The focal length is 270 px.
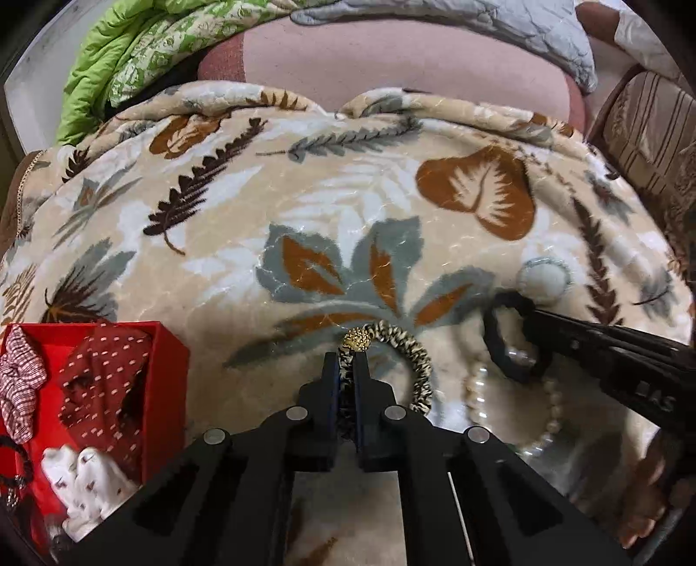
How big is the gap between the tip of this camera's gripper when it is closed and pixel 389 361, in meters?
0.023

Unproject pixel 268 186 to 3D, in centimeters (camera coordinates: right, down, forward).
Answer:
(-6.6, -8.8, 20.8)

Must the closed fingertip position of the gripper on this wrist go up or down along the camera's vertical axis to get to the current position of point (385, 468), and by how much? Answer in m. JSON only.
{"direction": "down", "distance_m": 0.017}

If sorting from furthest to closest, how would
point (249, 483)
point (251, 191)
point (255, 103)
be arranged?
point (255, 103)
point (251, 191)
point (249, 483)

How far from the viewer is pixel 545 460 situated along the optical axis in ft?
0.316

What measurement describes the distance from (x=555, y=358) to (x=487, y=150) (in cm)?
22.2

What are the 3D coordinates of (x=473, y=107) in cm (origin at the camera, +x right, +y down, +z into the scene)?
(17.9, -25.9, 28.1)

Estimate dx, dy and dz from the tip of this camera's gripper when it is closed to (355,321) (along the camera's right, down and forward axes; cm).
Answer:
(0.5, -1.8, 1.5)

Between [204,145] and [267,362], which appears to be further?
[204,145]

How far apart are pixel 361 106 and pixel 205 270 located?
0.329m

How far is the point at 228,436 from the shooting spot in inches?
2.60

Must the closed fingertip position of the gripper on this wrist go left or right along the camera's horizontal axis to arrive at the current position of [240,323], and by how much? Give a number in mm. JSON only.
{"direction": "left", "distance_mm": 59}

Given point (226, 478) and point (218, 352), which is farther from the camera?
point (218, 352)

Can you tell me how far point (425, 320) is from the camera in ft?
0.480

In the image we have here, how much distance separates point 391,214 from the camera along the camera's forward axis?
19.1 centimetres

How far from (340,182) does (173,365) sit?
181mm

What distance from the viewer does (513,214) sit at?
0.657 feet

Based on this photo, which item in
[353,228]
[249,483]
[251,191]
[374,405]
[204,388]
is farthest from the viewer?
[251,191]

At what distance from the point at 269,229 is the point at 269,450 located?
0.498 ft

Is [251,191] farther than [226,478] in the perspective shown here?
Yes

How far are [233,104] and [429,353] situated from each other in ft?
1.287

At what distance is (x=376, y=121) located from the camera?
0.990 feet

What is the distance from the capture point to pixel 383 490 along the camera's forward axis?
0.319ft

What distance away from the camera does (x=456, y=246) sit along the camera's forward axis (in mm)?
177

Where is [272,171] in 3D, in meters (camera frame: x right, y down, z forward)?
(-0.068, -0.109, 0.221)

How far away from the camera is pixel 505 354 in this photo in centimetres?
13.4

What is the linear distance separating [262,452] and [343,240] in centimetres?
14.1
